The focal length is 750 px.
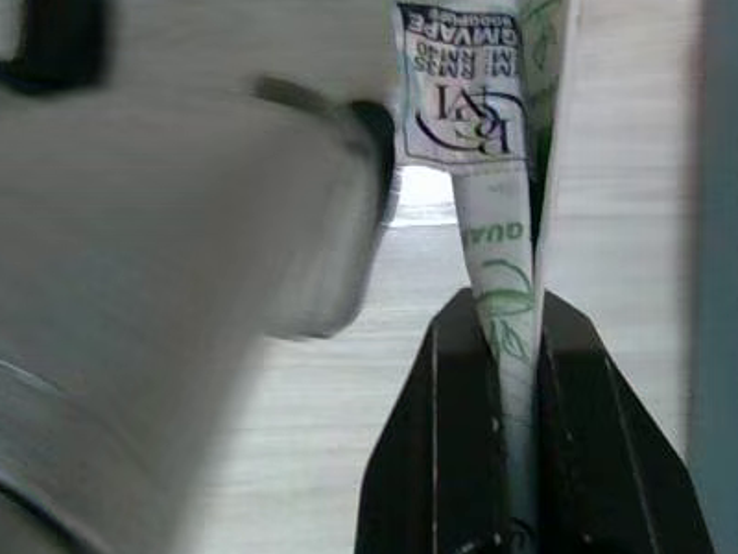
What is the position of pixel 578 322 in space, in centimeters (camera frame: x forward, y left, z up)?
(8.4, -2.4, -0.5)

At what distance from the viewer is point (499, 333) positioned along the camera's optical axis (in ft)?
0.264

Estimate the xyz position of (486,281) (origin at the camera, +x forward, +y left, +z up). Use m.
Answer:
(0.082, -0.013, 0.000)

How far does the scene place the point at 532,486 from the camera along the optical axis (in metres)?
0.077

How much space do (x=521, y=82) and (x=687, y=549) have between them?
5.3 centimetres

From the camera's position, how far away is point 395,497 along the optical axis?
0.230 ft

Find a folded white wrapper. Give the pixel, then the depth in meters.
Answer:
(478, 111), 0.085 meters

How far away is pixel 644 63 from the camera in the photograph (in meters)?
0.529

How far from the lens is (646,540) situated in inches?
2.56

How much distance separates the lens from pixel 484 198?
0.082 meters

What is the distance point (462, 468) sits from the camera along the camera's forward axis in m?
0.070

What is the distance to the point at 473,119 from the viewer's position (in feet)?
0.279
